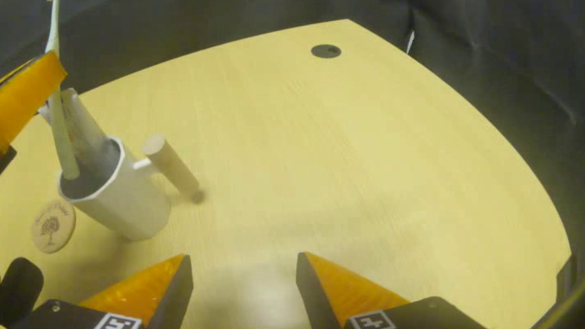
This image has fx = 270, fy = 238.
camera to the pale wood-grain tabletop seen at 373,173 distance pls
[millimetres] 267 millimetres
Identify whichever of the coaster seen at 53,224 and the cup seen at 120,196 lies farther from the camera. The coaster
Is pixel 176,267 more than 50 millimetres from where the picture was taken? Yes
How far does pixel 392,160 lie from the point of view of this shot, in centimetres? 27.4 centimetres
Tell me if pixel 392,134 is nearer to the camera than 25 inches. Yes
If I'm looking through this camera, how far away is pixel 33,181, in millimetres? 273 millimetres
